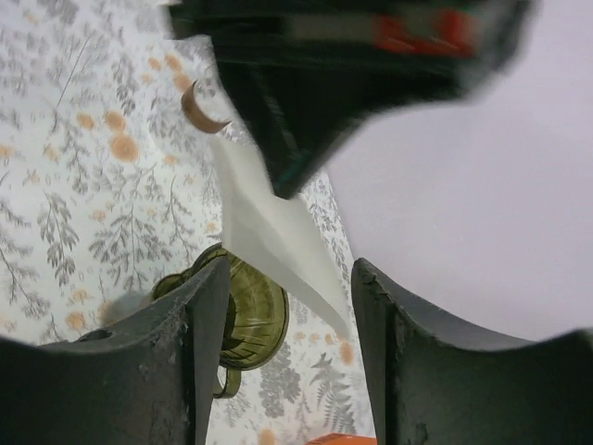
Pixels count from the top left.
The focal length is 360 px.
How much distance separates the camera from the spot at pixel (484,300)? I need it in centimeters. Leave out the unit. 65.5
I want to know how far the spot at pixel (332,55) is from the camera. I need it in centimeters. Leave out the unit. 9.6
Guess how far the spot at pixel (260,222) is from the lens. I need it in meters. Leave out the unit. 0.190
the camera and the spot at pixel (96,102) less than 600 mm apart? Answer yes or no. Yes.
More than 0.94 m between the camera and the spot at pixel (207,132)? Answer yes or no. No.
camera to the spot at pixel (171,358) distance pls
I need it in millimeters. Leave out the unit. 80
